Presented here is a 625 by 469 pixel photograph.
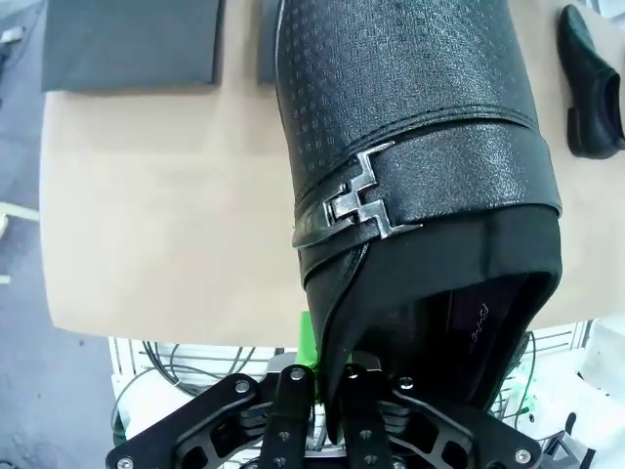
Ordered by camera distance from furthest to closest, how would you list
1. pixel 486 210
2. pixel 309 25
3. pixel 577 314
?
pixel 577 314 > pixel 309 25 > pixel 486 210

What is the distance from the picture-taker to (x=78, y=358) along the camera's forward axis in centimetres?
125.9

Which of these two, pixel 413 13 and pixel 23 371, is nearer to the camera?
pixel 413 13

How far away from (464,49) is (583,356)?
0.948m

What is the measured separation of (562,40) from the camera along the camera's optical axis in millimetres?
397

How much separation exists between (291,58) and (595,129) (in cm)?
50.4

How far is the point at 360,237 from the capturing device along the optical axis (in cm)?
8.4

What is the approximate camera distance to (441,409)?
8.8cm

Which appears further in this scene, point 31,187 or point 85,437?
point 85,437

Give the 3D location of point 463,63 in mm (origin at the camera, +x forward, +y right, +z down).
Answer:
(78, 39, -45)

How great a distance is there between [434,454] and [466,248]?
6.4 centimetres

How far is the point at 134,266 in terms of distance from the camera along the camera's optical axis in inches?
15.64

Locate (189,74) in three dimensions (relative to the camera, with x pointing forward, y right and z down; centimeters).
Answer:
(31.5, -12.3, -16.5)

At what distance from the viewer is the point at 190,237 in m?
0.401

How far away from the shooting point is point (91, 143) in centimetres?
36.8

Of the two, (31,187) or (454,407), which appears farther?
(31,187)

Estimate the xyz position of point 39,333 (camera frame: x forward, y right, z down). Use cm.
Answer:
(122.0, -124.1, 43.3)

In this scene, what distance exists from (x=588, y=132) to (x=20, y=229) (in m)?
1.829

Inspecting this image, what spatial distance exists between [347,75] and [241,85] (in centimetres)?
33.6

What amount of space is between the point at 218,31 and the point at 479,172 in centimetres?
40.5

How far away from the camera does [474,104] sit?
77 mm

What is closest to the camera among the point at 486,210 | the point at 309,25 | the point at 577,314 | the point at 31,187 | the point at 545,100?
the point at 486,210

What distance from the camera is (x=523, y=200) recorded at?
0.240 ft
